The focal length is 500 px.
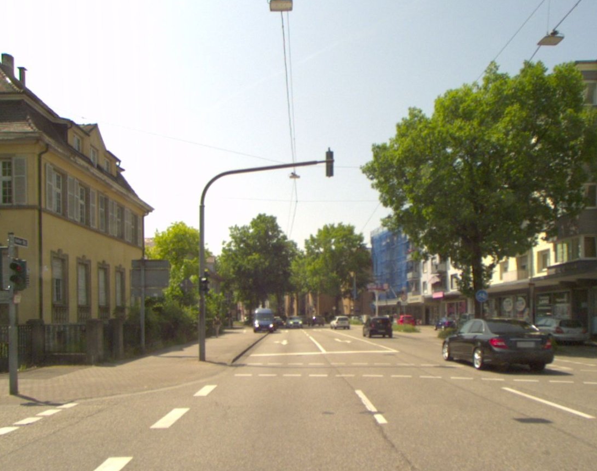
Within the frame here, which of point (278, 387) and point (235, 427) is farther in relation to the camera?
point (278, 387)

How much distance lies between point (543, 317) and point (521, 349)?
87.5 ft

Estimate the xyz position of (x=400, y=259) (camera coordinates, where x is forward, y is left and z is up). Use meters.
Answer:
(76.77, -15.46, -4.07)

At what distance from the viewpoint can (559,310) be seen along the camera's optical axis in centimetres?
3215

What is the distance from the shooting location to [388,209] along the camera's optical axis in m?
31.9

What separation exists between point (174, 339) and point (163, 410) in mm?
17773

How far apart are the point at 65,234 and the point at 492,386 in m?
19.0

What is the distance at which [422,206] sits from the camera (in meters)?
26.0

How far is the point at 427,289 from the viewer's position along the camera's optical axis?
221 ft

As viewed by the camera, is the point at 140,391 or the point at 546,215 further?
the point at 546,215

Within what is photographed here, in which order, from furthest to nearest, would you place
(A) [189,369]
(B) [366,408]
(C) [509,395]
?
(A) [189,369] → (C) [509,395] → (B) [366,408]

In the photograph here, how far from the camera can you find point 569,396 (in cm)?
1061

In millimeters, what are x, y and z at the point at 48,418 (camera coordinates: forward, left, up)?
(8336, 4417, -3217)

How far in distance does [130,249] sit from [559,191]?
924 inches

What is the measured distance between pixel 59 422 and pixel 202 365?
28.3 feet

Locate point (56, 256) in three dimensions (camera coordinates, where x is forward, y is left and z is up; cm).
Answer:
(2170, 1051, -100)

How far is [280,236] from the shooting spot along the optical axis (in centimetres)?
7256

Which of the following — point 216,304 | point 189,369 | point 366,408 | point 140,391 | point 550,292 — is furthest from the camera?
point 216,304

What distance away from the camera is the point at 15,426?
772 cm

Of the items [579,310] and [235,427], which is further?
[579,310]

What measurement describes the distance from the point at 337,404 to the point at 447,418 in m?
2.43

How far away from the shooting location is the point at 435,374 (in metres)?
14.6

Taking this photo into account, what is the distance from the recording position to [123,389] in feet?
37.5
